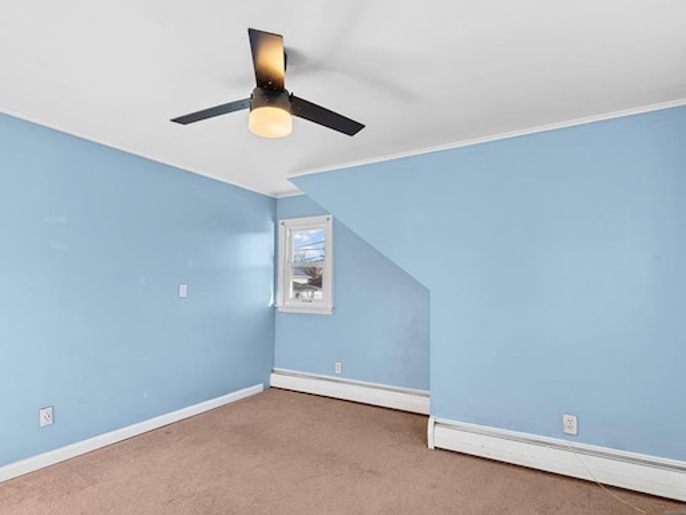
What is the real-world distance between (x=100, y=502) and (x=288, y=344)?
8.83 feet

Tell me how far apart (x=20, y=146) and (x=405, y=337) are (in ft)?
11.6

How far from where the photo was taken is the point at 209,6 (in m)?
1.57

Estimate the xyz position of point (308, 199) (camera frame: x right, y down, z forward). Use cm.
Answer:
(-42, -68, 476)

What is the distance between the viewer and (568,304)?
278cm

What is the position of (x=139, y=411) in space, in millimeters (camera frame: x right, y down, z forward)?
(-1724, 1304, 3256)

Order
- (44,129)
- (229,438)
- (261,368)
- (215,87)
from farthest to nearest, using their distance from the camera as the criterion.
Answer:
(261,368) > (229,438) > (44,129) > (215,87)

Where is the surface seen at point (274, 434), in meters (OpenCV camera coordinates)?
(-0.58, 1.49, 3.30)

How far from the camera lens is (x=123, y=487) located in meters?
2.37

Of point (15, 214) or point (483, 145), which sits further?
point (483, 145)

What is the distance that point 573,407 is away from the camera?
273 centimetres

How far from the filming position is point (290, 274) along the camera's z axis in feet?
16.0

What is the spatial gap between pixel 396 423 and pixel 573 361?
1.61 metres

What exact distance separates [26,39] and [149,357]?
2.47m

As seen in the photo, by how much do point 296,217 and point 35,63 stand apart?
3.07 m

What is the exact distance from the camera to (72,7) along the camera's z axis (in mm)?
1560

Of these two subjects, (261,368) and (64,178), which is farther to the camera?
(261,368)

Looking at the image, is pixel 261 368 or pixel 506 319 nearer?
pixel 506 319

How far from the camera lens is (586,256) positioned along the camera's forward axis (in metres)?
2.75

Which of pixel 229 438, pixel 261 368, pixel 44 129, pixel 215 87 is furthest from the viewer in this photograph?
pixel 261 368

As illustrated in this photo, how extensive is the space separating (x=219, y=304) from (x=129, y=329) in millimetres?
1018

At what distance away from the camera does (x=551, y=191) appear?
287 cm

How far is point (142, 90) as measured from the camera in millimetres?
2274
